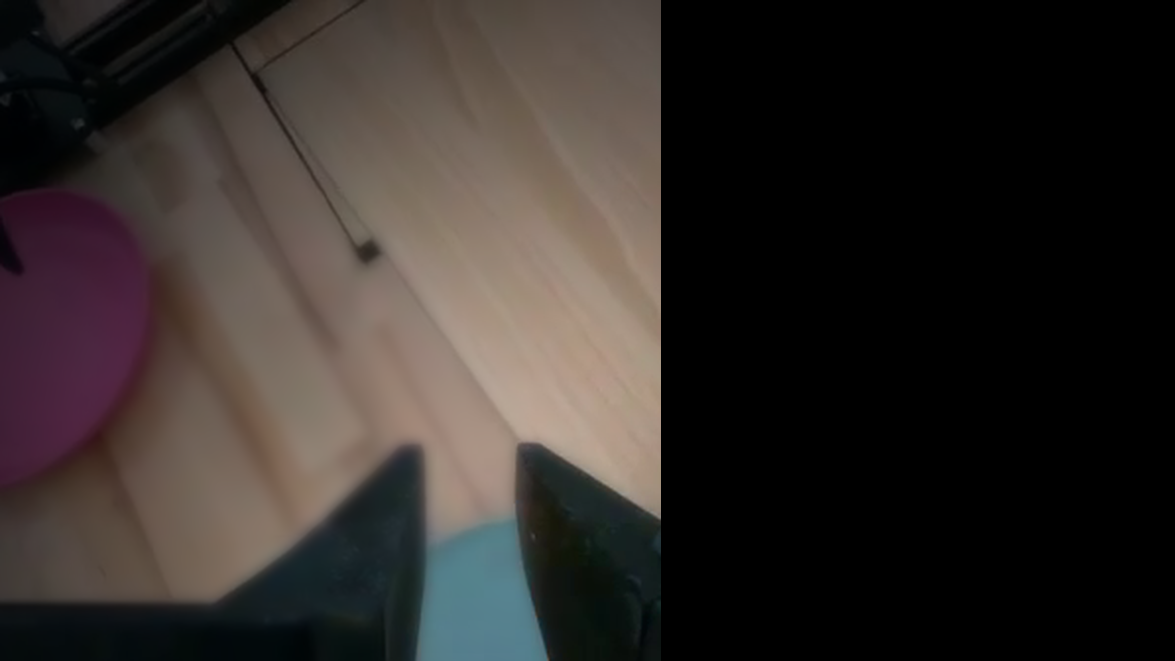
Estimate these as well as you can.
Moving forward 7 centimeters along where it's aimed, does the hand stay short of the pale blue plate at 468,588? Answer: yes
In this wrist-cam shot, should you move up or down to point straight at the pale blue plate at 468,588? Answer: Go down to aim at the pale blue plate at 468,588.
